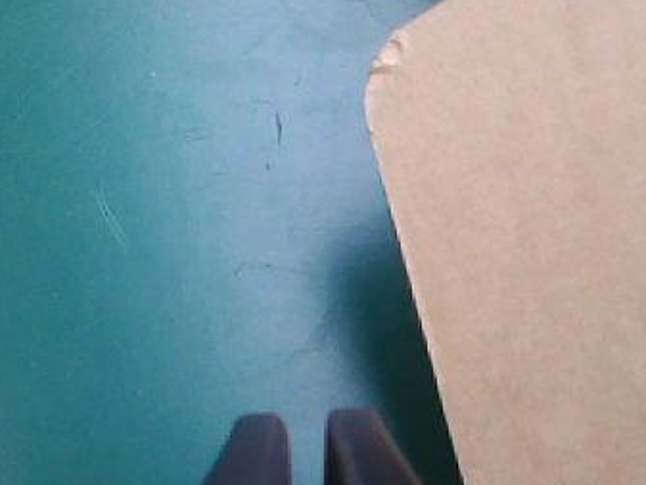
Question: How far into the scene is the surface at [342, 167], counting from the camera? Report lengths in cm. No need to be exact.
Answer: The surface at [342, 167] sits about 27cm away.

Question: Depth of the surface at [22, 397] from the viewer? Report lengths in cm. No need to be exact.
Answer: Roughly 25cm.

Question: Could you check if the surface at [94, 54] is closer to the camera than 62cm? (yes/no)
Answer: Yes.

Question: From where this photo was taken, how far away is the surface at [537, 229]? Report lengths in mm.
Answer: 163mm.

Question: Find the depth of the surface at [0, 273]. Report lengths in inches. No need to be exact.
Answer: Close to 10in.

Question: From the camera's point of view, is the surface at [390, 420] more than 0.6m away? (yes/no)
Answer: No.

